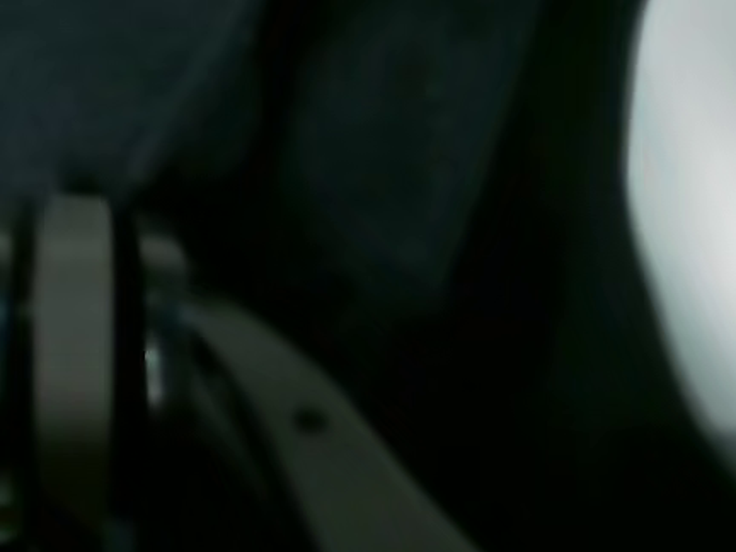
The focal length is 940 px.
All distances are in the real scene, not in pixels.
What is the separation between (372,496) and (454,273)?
81 millimetres

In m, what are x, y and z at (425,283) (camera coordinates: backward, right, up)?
(-0.153, 0.008, -0.001)

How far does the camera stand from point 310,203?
15.5cm

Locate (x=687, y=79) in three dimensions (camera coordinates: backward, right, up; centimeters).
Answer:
(-17.0, 4.8, 3.0)

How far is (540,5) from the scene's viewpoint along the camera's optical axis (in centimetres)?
15.3

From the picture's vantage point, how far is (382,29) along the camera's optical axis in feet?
0.502

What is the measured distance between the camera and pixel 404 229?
153 millimetres

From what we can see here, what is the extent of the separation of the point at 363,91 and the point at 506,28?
2.2cm

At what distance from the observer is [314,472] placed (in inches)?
3.01

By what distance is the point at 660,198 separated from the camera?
0.168 m

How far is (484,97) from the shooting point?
0.152m

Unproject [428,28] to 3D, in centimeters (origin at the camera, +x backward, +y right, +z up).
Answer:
(-15.2, 0.8, 3.7)

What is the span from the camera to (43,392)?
3.44 inches

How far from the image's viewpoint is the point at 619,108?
16.2 cm
